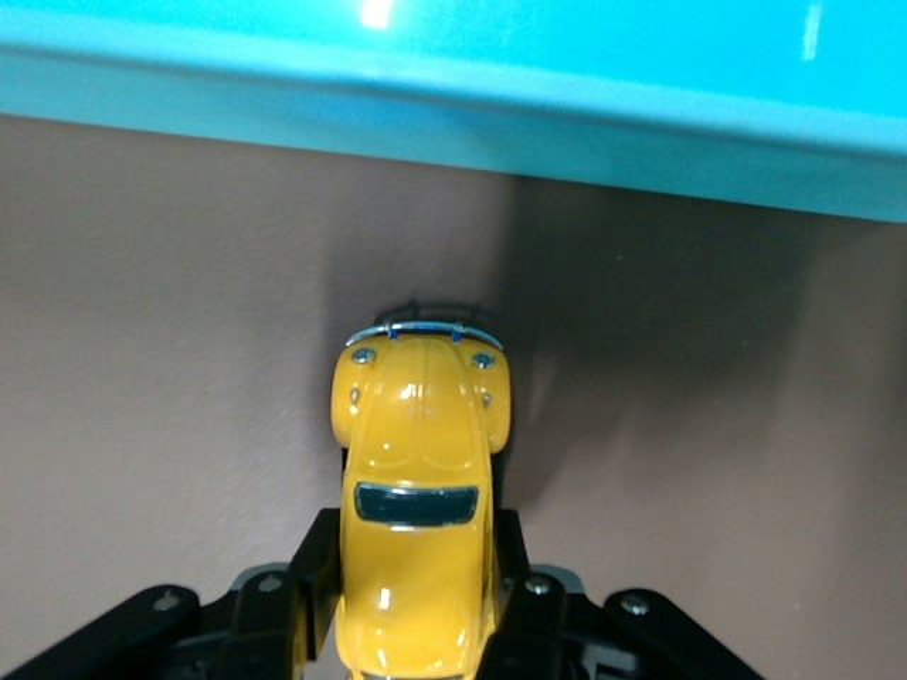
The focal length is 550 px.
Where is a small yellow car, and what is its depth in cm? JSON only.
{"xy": [420, 395], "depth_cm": 14.1}
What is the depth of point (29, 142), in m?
0.163
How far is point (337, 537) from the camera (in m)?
0.148
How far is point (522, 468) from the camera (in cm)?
17.7
